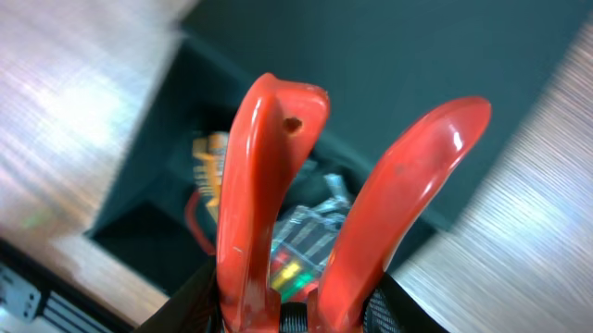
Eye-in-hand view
Prompt: Of the surface at x=196, y=83 and the surface at x=62, y=169, which is a longer way from the camera?
Response: the surface at x=62, y=169

Prompt: Of the surface at x=246, y=73 and the surface at x=342, y=205, which is a longer way from the camera?
Response: the surface at x=342, y=205

Prompt: Of the surface at x=458, y=242 and the surface at x=92, y=165, which is a longer way from the camera?
Response: the surface at x=92, y=165

Prompt: Compute the norm of the vector from the surface at x=92, y=165 to the surface at x=342, y=205.
Response: 25.8 centimetres

